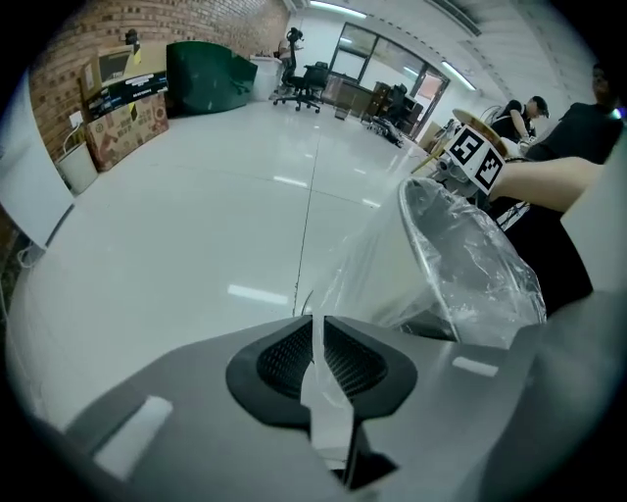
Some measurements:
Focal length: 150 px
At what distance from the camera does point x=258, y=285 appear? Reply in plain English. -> Seen from the camera, point x=258, y=285 lies at a depth of 0.323 meters.
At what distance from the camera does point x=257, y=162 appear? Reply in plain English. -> Seen from the camera, point x=257, y=162 lies at a depth of 0.605 meters.
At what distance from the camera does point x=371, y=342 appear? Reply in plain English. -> Seen from the camera, point x=371, y=342 lies at a depth of 0.067 meters.
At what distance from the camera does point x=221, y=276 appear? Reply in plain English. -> Seen from the camera, point x=221, y=276 lies at a depth of 0.309 meters.
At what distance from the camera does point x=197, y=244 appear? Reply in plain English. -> Seen from the camera, point x=197, y=244 lies at a depth of 0.329 meters.
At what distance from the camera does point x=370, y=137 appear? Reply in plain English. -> Seen from the camera, point x=370, y=137 lies at a depth of 1.679 meters.
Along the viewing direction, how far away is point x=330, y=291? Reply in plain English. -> Point x=330, y=291 lies at roughly 0.359 meters from the camera.
